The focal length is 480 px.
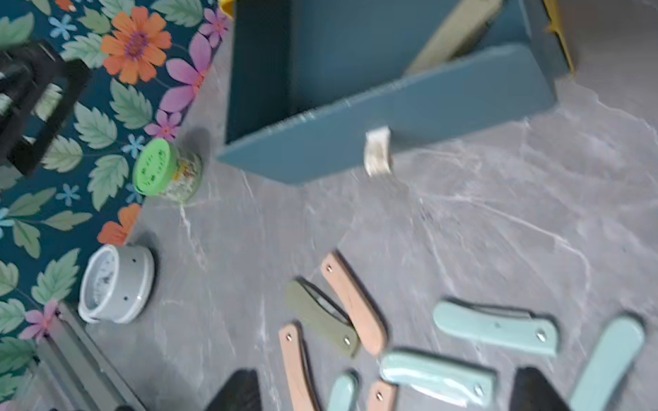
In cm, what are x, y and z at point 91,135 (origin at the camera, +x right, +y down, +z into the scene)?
(-33.1, -9.9, 69.9)

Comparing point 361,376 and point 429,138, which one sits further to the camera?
point 361,376

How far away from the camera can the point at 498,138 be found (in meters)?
0.406

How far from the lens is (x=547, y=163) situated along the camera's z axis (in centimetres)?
37.7

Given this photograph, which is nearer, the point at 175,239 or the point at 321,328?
the point at 321,328

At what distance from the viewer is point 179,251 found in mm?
624

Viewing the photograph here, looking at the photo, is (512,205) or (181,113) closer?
(512,205)

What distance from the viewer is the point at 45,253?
0.716 meters

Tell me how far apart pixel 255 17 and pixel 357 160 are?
0.123 m

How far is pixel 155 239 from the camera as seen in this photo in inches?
25.90

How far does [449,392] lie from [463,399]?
0.038 feet

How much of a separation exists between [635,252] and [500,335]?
0.366ft

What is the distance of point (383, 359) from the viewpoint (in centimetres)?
42.5

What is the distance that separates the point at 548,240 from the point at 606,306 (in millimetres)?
58

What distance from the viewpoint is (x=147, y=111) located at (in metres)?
0.734

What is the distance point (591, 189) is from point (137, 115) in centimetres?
62.4

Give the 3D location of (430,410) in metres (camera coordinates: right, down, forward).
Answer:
(0.083, 0.145, 0.394)

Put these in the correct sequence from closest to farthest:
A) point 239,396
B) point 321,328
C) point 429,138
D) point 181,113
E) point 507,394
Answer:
point 239,396
point 429,138
point 507,394
point 321,328
point 181,113

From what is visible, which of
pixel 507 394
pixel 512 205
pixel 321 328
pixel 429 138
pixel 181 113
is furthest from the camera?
pixel 181 113

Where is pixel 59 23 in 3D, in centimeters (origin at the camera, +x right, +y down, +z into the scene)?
(-34.5, -22.3, 61.9)

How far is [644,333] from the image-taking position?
31.8 cm

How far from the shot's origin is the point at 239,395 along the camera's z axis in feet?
0.304

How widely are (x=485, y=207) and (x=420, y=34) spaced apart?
0.173 meters
